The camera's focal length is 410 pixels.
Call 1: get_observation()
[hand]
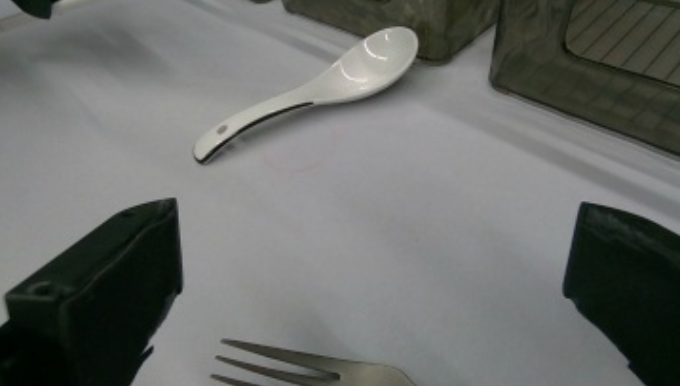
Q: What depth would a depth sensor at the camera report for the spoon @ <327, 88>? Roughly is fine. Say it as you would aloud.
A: Twenty-three centimetres
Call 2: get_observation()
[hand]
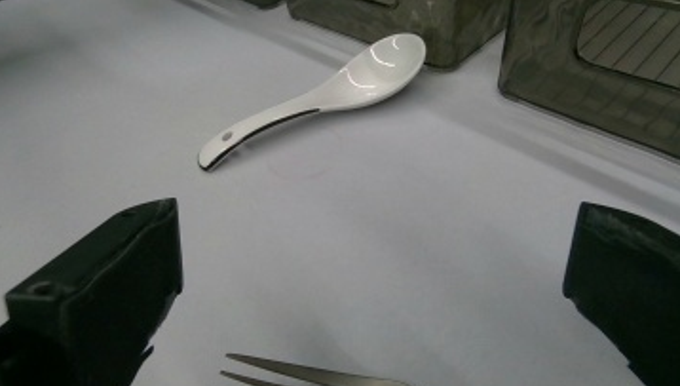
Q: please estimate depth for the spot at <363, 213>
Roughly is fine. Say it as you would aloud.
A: Eighteen centimetres
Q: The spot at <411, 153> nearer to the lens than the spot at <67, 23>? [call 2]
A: Yes
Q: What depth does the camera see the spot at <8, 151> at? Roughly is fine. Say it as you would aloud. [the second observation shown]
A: Twenty-six centimetres
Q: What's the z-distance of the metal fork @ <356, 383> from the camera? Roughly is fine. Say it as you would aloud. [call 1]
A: Fourteen centimetres
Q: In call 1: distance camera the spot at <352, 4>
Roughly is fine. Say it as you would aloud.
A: Twenty-six centimetres
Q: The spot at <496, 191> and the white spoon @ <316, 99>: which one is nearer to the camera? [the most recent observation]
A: The spot at <496, 191>
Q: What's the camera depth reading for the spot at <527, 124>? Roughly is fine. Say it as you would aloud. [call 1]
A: Twenty centimetres
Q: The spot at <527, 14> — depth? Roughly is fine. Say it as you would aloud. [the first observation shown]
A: Eighteen centimetres
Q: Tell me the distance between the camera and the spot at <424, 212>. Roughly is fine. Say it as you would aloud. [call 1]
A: Eighteen centimetres
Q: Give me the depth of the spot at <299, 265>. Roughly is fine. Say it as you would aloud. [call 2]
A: Seventeen centimetres
